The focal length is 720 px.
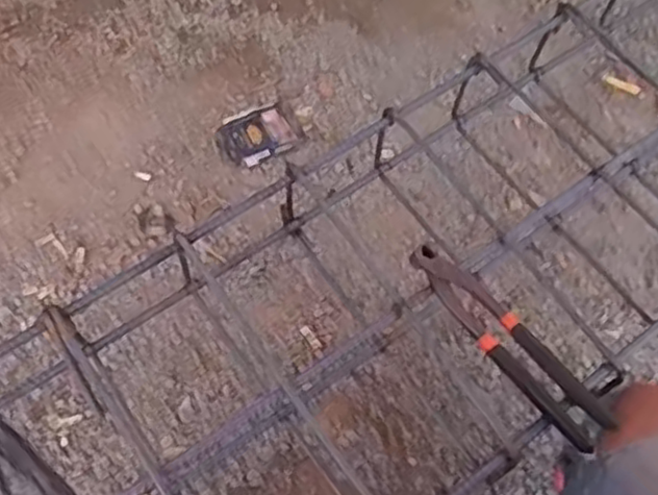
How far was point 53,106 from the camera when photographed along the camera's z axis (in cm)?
108.3

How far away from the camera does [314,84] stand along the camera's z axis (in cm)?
112.5

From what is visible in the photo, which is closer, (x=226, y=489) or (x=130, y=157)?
(x=226, y=489)

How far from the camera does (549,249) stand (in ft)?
3.27

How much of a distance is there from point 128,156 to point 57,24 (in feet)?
0.95

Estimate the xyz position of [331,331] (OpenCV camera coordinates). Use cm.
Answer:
(0.3, 11.0, 94.2)

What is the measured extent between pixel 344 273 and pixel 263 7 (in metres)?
0.51

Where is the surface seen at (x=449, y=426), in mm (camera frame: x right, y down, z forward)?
(146, 218, 876)

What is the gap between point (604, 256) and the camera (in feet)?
3.34

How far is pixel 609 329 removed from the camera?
951 millimetres

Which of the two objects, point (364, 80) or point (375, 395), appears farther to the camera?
point (364, 80)

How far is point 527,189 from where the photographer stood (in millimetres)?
1055

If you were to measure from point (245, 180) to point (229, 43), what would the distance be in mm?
262

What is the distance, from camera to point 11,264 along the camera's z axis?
96.3 cm

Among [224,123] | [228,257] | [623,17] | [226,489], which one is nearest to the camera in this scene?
[226,489]

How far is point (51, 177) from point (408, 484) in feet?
2.10

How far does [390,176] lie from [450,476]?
16.96 inches

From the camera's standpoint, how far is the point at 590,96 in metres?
1.13

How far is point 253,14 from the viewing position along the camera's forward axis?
1.19 m

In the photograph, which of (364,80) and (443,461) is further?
(364,80)

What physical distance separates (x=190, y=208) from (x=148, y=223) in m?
0.06

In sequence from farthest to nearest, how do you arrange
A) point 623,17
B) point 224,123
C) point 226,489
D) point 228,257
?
1. point 623,17
2. point 224,123
3. point 228,257
4. point 226,489

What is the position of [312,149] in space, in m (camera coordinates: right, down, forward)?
(-0.024, -0.145, 1.071)
